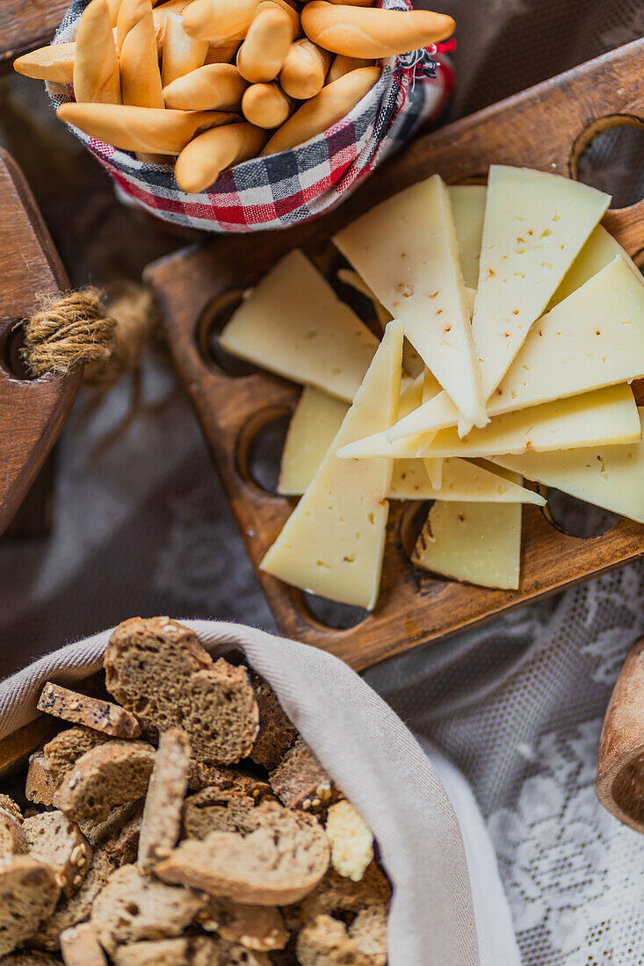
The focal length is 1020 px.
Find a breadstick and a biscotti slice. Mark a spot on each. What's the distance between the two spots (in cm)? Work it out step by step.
Breadstick: at (141, 125), depth: about 39.5 cm
Biscotti slice: at (255, 860), depth: about 38.5 cm
Offset across the image: about 28.5 cm
Depth offset = 39.5 - 38.5 = 1.0 cm
Distance = sqrt(offset across the image^2 + depth offset^2) = sqrt(28.5^2 + 1.0^2) = 28.5 cm
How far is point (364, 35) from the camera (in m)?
0.399
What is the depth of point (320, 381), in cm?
52.2
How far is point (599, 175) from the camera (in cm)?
55.1
